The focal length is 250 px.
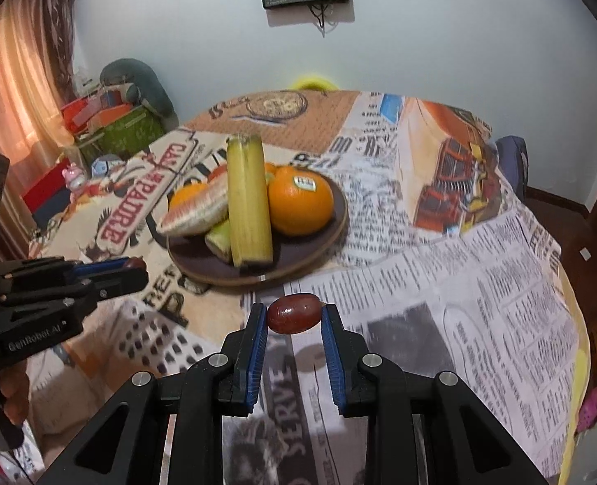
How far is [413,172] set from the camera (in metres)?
0.325

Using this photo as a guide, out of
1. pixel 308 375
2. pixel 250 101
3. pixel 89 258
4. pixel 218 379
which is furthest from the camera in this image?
pixel 250 101

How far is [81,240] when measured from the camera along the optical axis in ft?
0.939

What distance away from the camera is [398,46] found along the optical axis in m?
0.858

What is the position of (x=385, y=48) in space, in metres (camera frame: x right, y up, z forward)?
(0.412, 0.910, 0.886)

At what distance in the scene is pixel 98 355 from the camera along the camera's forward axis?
164mm

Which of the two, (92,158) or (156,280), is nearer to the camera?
(156,280)

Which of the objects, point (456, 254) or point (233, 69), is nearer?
point (456, 254)

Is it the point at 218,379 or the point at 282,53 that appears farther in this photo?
the point at 282,53

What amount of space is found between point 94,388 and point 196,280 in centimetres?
14.6

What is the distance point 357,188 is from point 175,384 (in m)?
0.272

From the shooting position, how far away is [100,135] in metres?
1.006

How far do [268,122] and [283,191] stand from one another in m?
0.315

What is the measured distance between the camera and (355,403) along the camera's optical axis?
6.2 cm

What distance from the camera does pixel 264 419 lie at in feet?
0.437

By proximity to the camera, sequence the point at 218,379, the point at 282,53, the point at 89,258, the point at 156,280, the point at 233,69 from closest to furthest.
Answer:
the point at 218,379 → the point at 156,280 → the point at 89,258 → the point at 282,53 → the point at 233,69

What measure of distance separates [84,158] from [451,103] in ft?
7.016

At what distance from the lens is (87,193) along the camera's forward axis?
1.061ft

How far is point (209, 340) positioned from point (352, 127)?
0.432 meters

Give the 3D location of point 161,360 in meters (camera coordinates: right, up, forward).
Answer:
(-0.110, -0.094, 0.167)

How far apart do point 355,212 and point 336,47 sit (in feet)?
3.709

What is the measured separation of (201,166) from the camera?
1.194ft

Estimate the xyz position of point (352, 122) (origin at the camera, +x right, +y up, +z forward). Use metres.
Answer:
(0.107, 0.236, 0.454)
